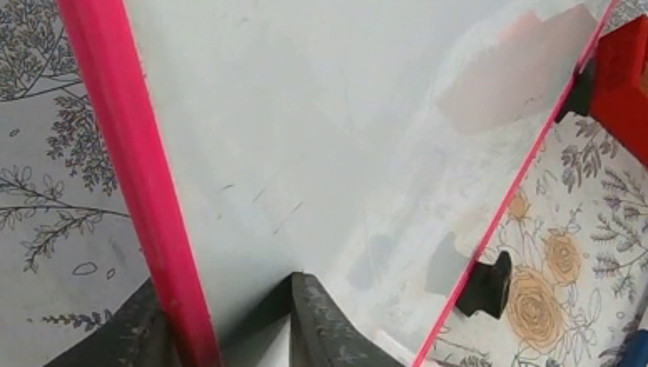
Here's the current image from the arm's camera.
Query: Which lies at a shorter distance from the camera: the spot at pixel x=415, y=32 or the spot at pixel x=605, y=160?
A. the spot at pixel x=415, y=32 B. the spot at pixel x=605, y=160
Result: A
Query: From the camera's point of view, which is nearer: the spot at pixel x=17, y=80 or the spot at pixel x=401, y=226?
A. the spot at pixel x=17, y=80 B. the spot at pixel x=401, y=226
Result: B
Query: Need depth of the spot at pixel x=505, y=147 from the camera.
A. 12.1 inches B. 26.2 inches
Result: A
